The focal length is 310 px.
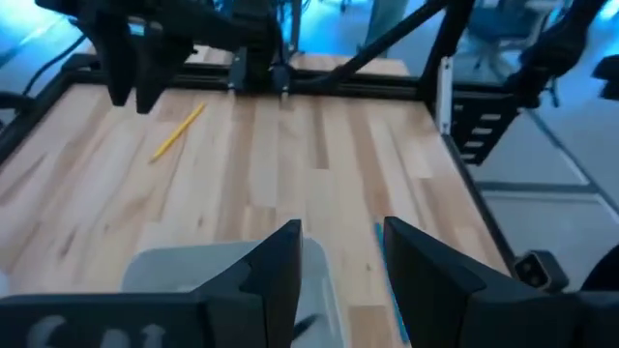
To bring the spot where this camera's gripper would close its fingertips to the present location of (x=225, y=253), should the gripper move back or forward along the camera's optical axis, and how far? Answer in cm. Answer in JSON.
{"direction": "forward", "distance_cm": 22.6}

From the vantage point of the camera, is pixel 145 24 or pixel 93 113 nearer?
pixel 145 24

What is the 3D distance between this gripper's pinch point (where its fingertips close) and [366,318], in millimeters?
300

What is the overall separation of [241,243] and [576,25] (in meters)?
0.718

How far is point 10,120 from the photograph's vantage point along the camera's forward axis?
0.502 metres

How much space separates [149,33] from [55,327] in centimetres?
28.6

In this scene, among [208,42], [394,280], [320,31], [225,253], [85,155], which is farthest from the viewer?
[320,31]

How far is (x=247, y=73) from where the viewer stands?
2.110 ft

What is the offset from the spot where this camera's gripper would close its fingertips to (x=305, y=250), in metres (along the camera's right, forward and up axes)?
(-0.018, 0.230, -0.061)

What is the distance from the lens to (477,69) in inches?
100.19

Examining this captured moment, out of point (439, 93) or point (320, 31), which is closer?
point (439, 93)

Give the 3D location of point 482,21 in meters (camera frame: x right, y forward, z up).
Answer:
(1.257, 2.303, 1.154)

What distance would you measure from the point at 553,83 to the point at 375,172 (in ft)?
1.627

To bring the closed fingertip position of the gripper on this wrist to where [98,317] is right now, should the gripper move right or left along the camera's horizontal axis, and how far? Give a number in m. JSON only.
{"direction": "left", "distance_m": 0.035}

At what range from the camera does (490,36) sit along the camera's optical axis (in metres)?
2.213

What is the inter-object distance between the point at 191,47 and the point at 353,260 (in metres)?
0.312

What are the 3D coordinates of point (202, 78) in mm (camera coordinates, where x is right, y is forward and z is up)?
(-231, 655, 206)

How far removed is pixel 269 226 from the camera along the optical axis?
0.439 meters

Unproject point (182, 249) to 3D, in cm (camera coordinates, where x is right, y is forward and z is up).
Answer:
(-13.4, 32.1, -7.5)

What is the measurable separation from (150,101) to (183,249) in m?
0.151

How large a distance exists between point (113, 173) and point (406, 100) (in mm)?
585

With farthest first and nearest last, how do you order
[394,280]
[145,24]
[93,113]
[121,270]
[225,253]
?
[93,113] → [121,270] → [225,253] → [145,24] → [394,280]

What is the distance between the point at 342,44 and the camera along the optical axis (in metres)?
2.727

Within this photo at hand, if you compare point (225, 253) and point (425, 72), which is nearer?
point (225, 253)

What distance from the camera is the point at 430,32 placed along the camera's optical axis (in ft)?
9.367

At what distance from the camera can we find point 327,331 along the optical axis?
344 mm

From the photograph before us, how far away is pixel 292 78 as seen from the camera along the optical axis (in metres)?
0.675
